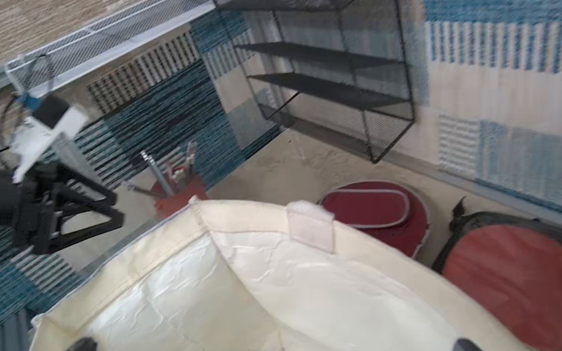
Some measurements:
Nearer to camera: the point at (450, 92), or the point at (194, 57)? The point at (450, 92)
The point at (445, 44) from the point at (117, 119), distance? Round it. About 0.63 meters
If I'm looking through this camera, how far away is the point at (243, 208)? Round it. About 0.29 meters
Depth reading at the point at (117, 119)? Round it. About 0.74 meters
